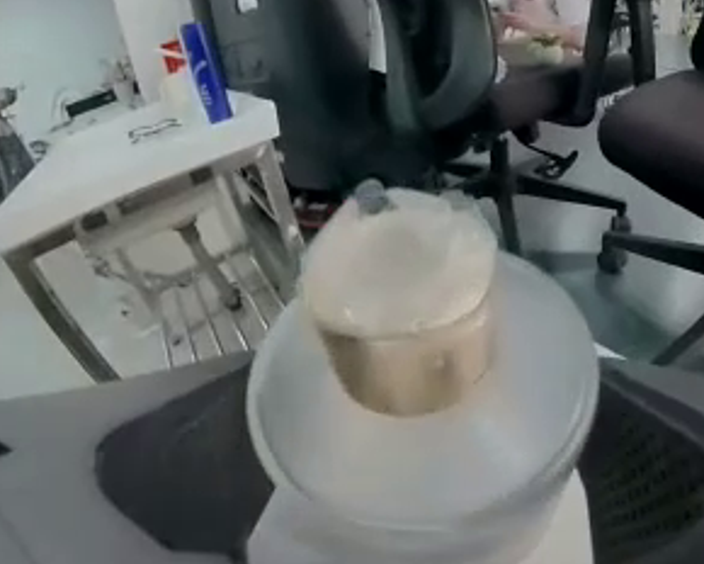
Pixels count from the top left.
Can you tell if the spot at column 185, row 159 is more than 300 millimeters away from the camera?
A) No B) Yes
B
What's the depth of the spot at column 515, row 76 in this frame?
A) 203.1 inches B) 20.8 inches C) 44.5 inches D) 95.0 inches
B
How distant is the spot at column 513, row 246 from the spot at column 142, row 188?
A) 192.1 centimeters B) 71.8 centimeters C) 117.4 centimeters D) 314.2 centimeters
B
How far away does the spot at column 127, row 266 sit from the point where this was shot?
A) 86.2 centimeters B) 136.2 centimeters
B
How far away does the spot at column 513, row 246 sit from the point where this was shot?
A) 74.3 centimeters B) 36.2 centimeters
A
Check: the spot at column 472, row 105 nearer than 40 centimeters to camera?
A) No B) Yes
A
